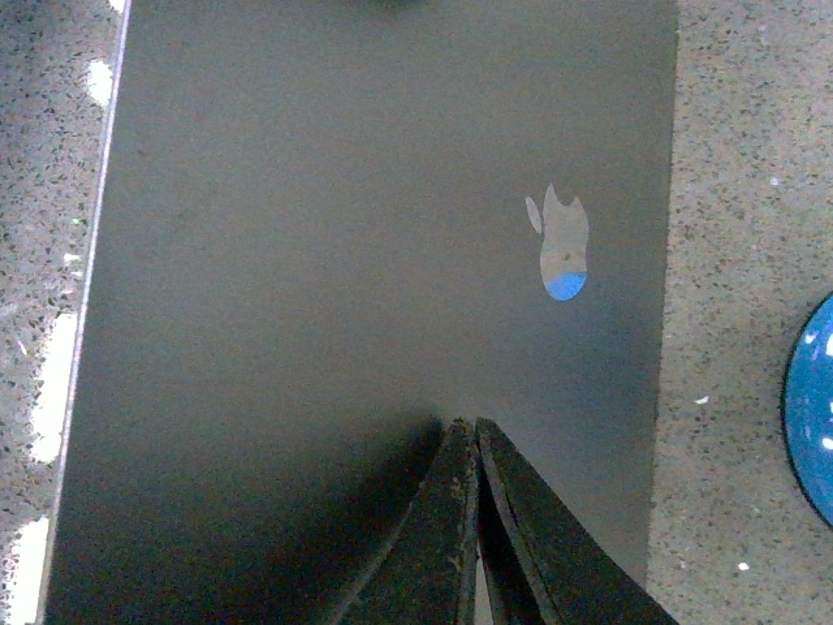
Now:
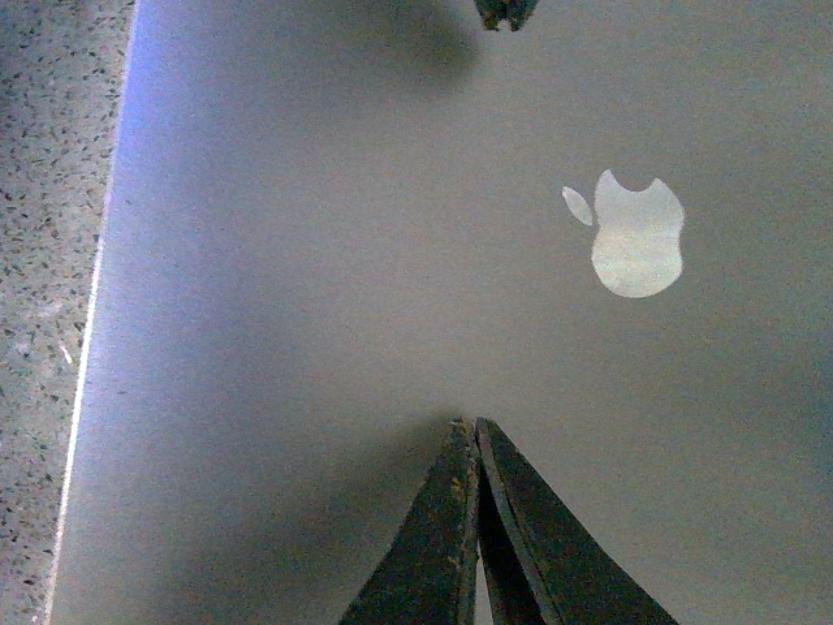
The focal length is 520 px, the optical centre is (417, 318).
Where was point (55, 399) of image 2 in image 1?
[12, 384]
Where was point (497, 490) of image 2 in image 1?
on the gripper
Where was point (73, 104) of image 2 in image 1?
[27, 139]
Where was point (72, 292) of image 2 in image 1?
[26, 295]
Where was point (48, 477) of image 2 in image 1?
[6, 448]
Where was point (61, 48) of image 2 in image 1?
[16, 91]
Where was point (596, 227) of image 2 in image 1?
moved
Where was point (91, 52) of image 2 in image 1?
[43, 95]
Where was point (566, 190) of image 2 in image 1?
moved
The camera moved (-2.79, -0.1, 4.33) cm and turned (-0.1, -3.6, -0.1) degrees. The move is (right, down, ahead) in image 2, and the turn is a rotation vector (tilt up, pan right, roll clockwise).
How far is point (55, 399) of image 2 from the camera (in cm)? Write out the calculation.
Match in image 1: (12, 384)
Lens distortion: small
Without the rotation = (12, 384) rotated by (0.1, 3.6, 0.1) degrees = (62, 379)
Parallax in y = 379 - 399 = -20 px
Pixels from centre = 379 - 318 = 61 px
Depth = (focal length × move down - pixels from centre × move ahead) / parallax = (520 × (-0.1) - 61 × 4.33) / (-20) = (-52 - 264.13) / (-20) = -316.13 / (-20) = 15.8 cm
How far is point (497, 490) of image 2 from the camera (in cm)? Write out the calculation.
Match in image 1: it moves with the camera, so can't triangulate
Depth by eye ≈ 8.0 cm
